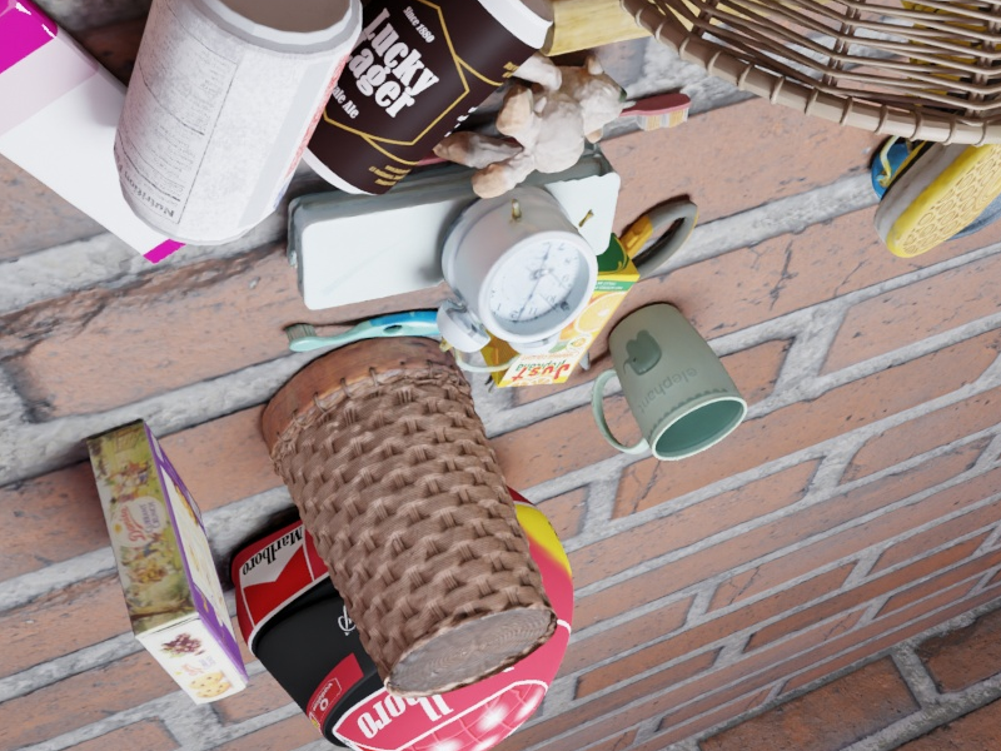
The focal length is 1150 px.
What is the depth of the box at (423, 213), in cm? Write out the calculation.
Opposite edges: (287, 255), (618, 187)
True size ~ 20.1 cm
Apparent size = sqrt((618 - 287)**2 + (255 - 187)**2) = 338 px
Depth = focal length * true size / apparent size = 1150 * 20.1 / 338 = 68.4 cm
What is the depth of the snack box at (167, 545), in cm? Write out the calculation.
Opposite edges: (124, 425), (204, 704)
True size ~ 19.4 cm
Apparent size = sqrt((204 - 124)**2 + (704 - 425)**2) = 290 px
Depth = focal length * true size / apparent size = 1150 * 19.4 / 290 = 76.9 cm
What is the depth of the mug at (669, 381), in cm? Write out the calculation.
Opposite edges: (619, 320), (706, 450)
True size ~ 12.3 cm
Apparent size = sqrt((706 - 619)**2 + (450 - 320)**2) = 156 px
Depth = focal length * true size / apparent size = 1150 * 12.3 / 156 = 90.7 cm
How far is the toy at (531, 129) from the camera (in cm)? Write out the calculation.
Opposite edges: (472, 186), (599, 65)
True size ~ 9.6 cm
Apparent size = sqrt((599 - 472)**2 + (186 - 65)**2) = 175 px
Depth = focal length * true size / apparent size = 1150 * 9.6 / 175 = 63.1 cm
